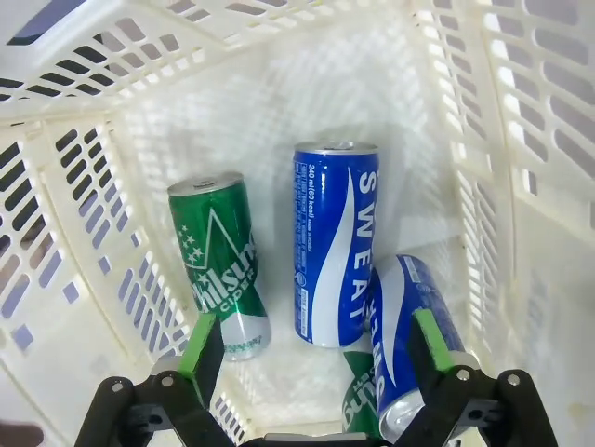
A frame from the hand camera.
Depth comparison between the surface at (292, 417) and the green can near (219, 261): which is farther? The surface at (292, 417), by depth.
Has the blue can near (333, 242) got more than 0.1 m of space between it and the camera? yes
